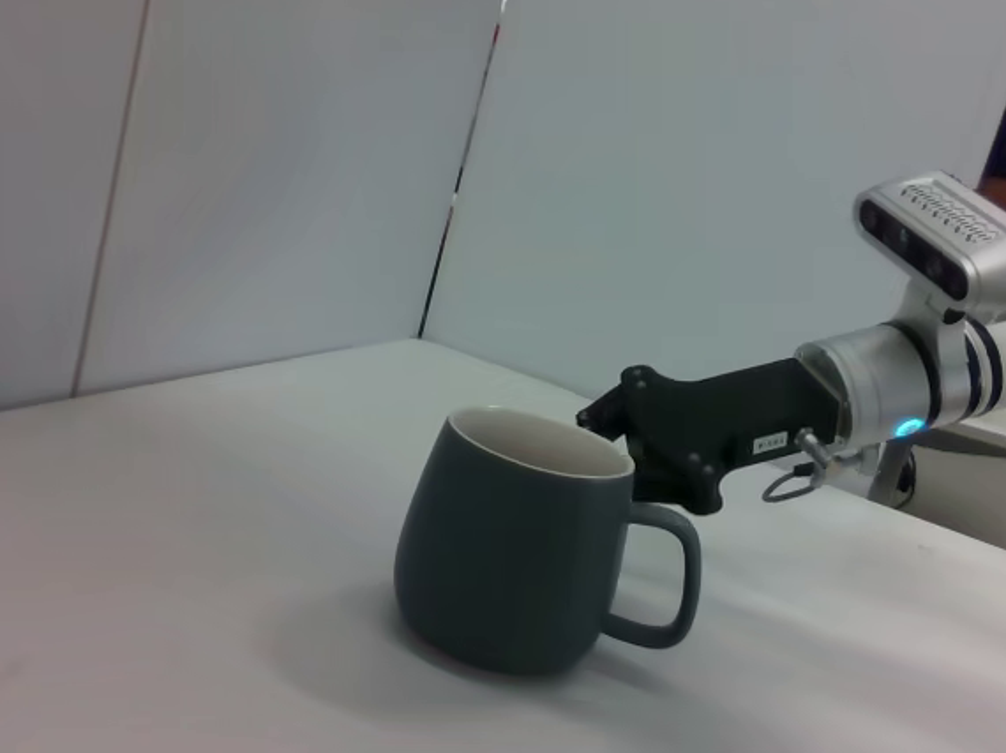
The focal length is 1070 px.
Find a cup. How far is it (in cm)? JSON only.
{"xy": [523, 510], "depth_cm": 42.0}
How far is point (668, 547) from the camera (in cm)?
61.9
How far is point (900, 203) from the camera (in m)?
0.486
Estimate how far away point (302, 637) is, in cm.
41.8
